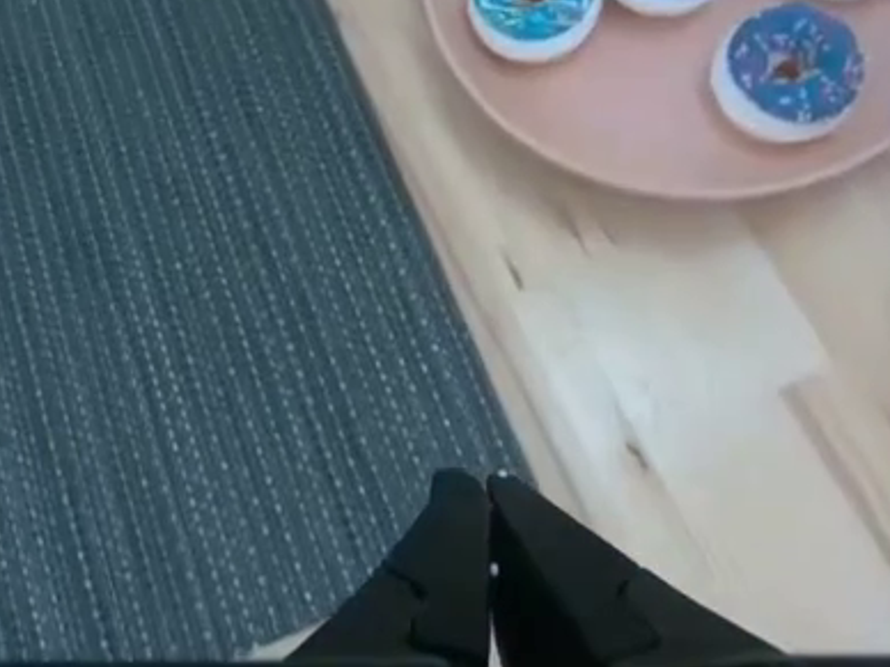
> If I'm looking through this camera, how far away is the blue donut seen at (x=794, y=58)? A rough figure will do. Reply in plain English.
In camera coordinates, the blue donut seen at (x=794, y=58) has a depth of 25 cm.
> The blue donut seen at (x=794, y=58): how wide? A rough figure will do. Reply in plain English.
For the blue donut seen at (x=794, y=58), the width is 5 cm.
